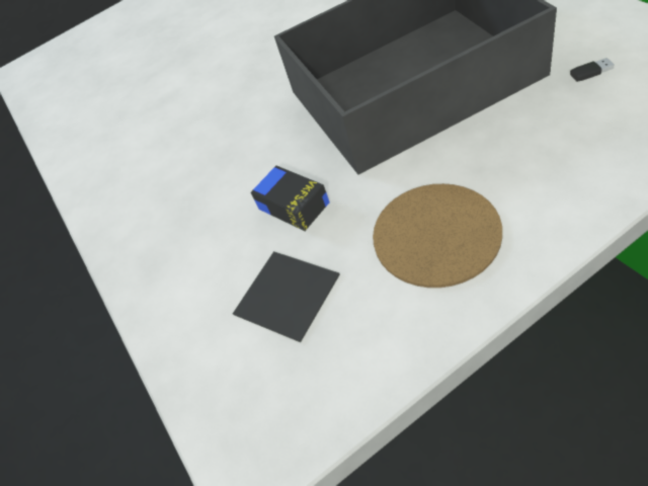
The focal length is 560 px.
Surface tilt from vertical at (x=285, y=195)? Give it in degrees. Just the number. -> 90
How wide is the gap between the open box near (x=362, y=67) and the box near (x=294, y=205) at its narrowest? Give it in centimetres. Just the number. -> 3.7
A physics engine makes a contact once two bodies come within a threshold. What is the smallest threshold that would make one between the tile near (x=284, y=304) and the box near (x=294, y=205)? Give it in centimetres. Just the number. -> 2.7
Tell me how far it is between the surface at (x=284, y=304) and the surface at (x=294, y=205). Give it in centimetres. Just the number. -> 8.2
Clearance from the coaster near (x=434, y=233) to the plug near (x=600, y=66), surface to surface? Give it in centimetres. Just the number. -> 15.2
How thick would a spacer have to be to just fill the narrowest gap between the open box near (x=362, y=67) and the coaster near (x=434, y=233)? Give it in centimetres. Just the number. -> 4.5
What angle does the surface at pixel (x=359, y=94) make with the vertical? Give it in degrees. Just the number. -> 90
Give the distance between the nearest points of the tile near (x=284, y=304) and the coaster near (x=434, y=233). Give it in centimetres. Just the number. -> 3.1
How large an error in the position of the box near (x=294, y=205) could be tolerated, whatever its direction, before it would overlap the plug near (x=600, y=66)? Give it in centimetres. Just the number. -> 24.2
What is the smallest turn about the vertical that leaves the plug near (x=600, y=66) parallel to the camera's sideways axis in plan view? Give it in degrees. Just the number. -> 14
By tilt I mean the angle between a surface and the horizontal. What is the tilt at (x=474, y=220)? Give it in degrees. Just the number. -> 0
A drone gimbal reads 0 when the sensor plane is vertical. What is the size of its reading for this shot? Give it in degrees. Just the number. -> 51
